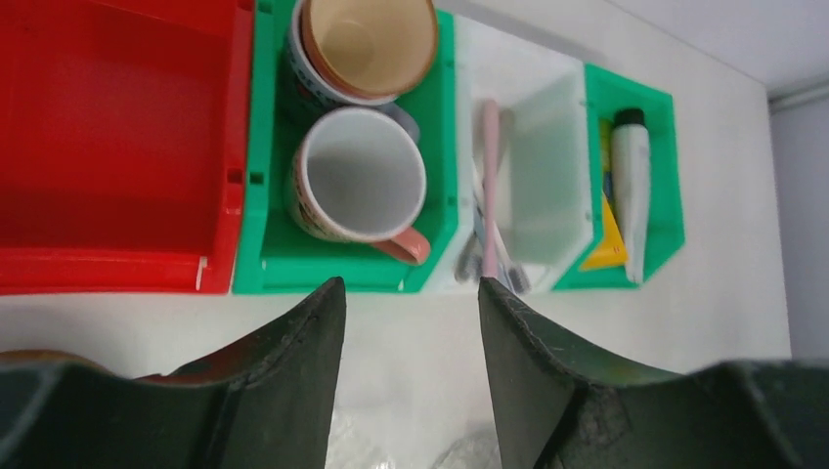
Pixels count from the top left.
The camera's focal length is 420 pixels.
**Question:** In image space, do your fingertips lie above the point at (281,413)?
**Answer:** Yes.

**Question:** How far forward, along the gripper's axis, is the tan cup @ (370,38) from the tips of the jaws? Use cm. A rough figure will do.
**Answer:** 15 cm.

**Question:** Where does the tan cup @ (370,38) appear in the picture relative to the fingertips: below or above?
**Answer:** Above.

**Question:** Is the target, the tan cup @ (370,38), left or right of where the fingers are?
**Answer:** Left.

